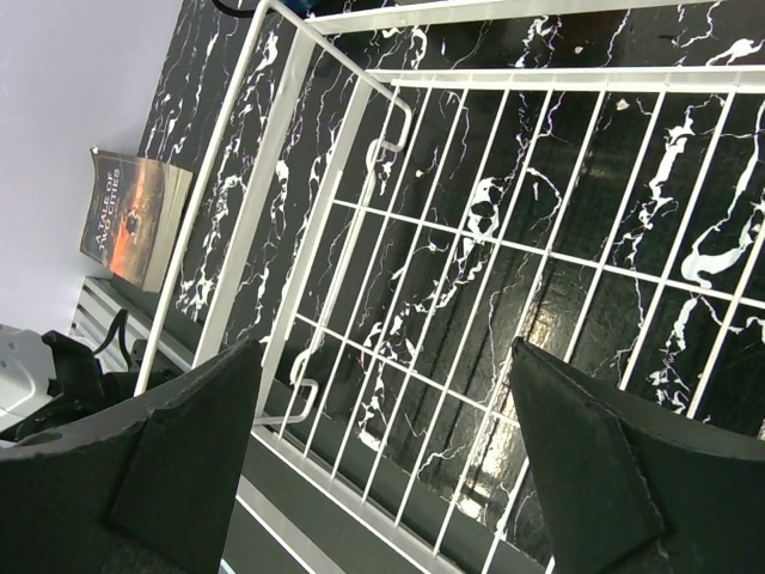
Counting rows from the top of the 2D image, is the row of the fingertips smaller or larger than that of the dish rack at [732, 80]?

Larger

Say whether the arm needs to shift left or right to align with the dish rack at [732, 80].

Right

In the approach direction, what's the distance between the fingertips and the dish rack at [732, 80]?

10.6 cm

